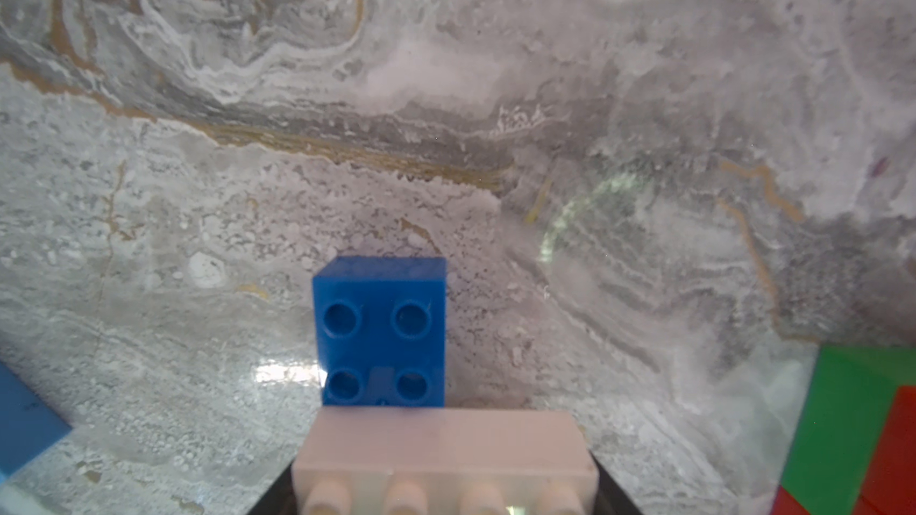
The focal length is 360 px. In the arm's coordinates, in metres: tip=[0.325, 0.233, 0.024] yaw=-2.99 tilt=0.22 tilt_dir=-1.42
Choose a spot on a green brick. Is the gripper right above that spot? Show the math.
Green brick: at (860, 375)
Going straight down, the gripper lands at: (441, 469)
Offset right in the picture ≈ 0.114 m
Offset up in the picture ≈ 0.021 m
Picture right, in the arm's axes = (cos(yaw), sin(yaw)) = (cos(-2.99), sin(-2.99)) = (-0.989, -0.151)
Picture up, in the arm's axes = (-sin(yaw), cos(yaw)) = (0.151, -0.989)
Move = offset right * picture right + offset up * picture up = 0.114 * (-0.989, -0.151) + 0.021 * (0.151, -0.989) = (-0.110, -0.038) m
Target = tip + move = (0.325, 0.233) + (-0.110, -0.038) = (0.215, 0.195) m
Distance to move = sqrt((-0.110)^2 + (-0.038)^2) = 0.116 m
Lined up (within 0.02 m)? 0.116 >= 0.02, so no
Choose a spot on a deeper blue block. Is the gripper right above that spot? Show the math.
Deeper blue block: at (380, 299)
Going straight down, the gripper lands at: (441, 469)
Offset right in the picture ≈ -0.015 m
Offset up in the picture ≈ 0.043 m
Picture right, in the arm's axes = (cos(yaw), sin(yaw)) = (cos(-2.99), sin(-2.99)) = (-0.989, -0.151)
Picture up, in the arm's axes = (-sin(yaw), cos(yaw)) = (0.151, -0.989)
Move = offset right * picture right + offset up * picture up = -0.015 * (-0.989, -0.151) + 0.043 * (0.151, -0.989) = (0.021, -0.040) m
Target = tip + move = (0.325, 0.233) + (0.021, -0.040) = (0.346, 0.193) m
Distance to move = sqrt(0.021^2 + (-0.040)^2) = 0.045 m
Lined up (within 0.02 m)? 0.045 >= 0.02, so no
